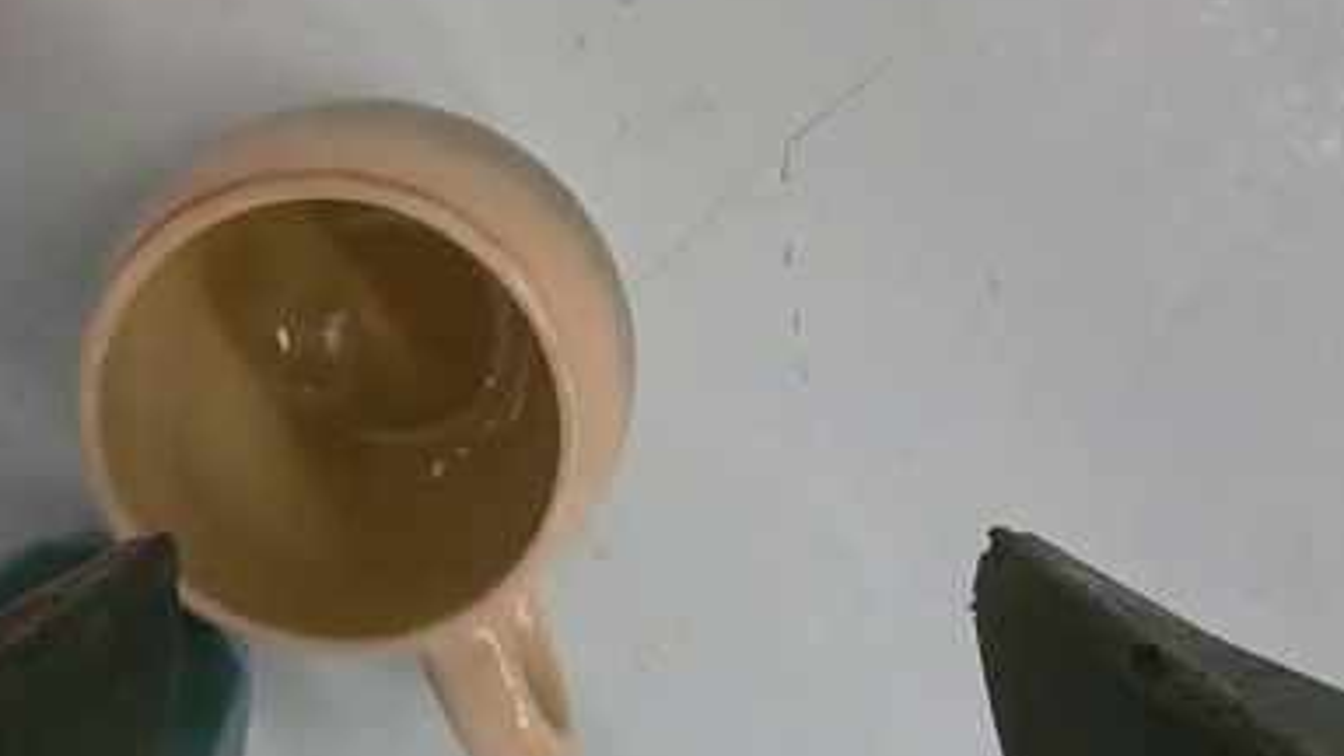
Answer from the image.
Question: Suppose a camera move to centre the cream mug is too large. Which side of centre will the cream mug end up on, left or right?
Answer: right

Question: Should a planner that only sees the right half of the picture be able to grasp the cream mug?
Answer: no

